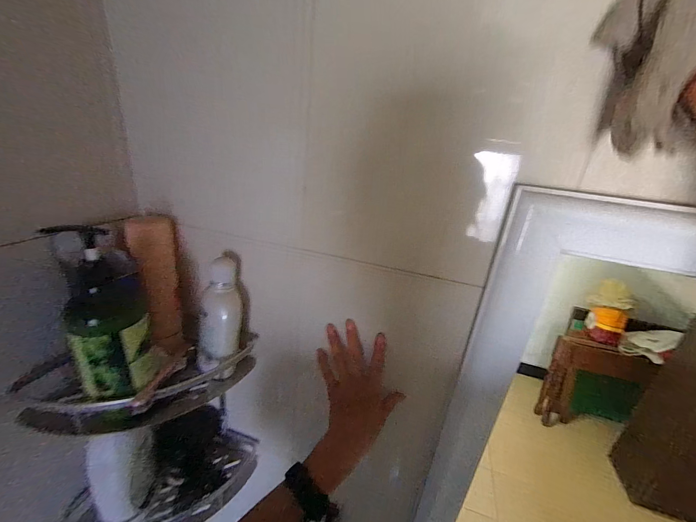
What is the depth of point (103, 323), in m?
0.324
